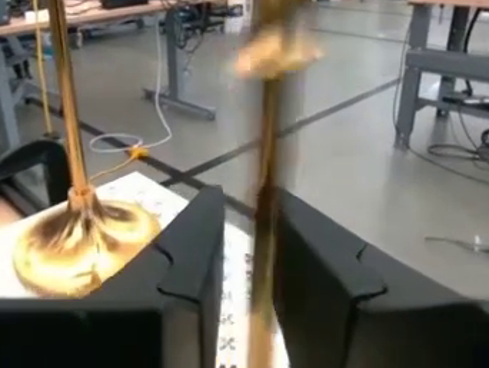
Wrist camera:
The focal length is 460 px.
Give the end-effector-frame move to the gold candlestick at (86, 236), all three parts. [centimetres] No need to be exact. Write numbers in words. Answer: left by six centimetres, down by six centimetres, forward by seven centimetres
